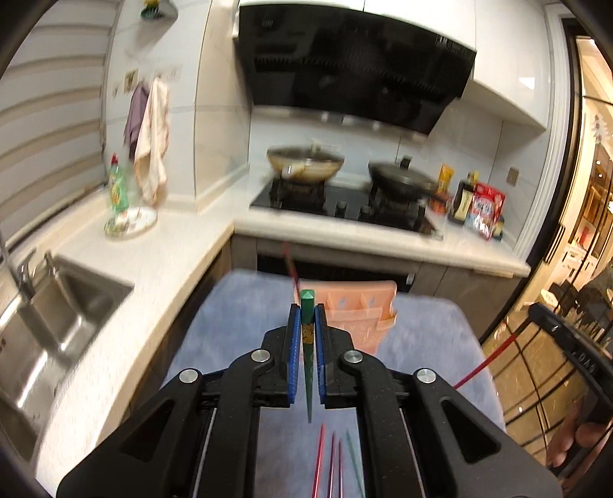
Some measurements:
Judging by depth only, is pixel (448, 140) nearer to the viewer than pixel (187, 202)? Format: JSON
=> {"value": false}
From where this photo was taken, how far away is pixel (204, 320), in centimetres? Format: JSON
=> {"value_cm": 46.1}
distance from camera to pixel (331, 157), in centimetres? Format: JSON
=> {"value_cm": 91.5}
Work out whether pixel (145, 193) or pixel (333, 203) is the more distant one. Format: JSON
=> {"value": "pixel (333, 203)"}
From this vantage point, how far off is pixel (453, 263), in centimetres? Format: JSON
=> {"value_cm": 76.3}
Please determine how far apart pixel (145, 193) and pixel (453, 263) are. I need it in centimetres. Format: JSON
=> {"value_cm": 116.1}
